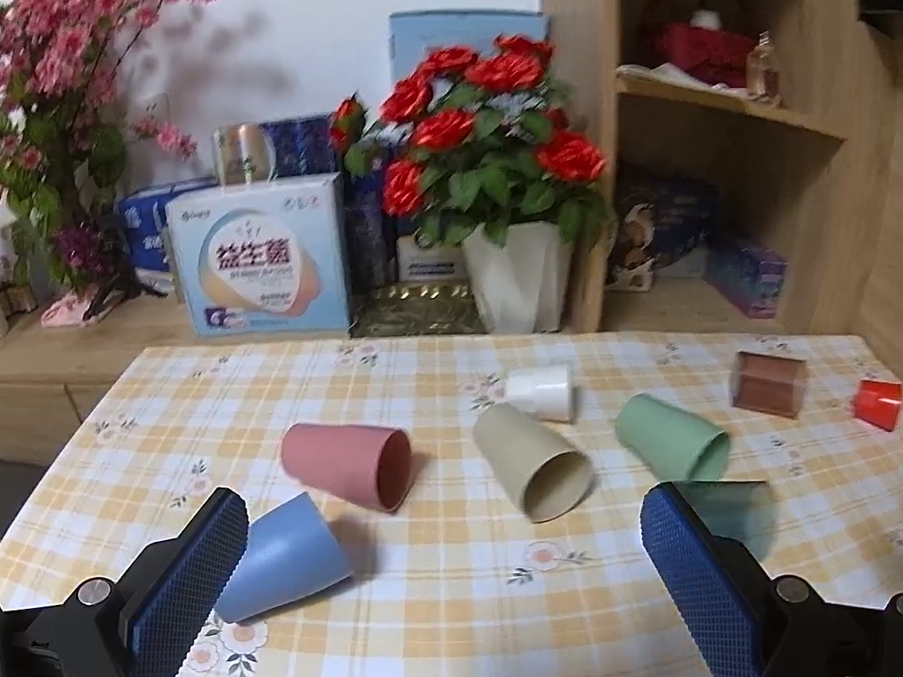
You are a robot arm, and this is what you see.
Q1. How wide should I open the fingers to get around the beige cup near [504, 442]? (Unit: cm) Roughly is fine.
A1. Around 6 centimeters

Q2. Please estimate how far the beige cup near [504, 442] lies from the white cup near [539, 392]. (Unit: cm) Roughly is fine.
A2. Around 9 centimeters

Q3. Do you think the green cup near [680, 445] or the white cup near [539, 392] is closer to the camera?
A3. The green cup

